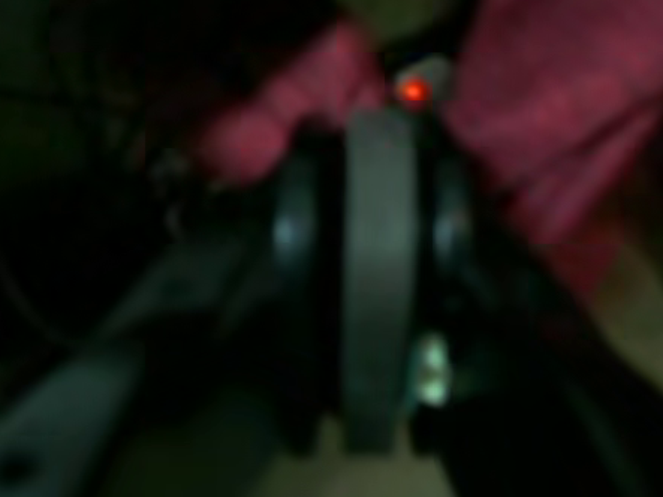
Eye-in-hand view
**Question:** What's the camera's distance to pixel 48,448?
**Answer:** 6.6 cm.

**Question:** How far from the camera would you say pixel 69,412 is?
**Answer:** 7.0 cm.

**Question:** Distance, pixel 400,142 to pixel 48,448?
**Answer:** 5.8 cm.

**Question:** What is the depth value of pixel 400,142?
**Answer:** 10.5 cm.

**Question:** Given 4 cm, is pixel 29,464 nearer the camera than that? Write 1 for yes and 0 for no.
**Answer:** 0

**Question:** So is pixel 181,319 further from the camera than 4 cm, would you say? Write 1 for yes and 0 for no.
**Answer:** 1

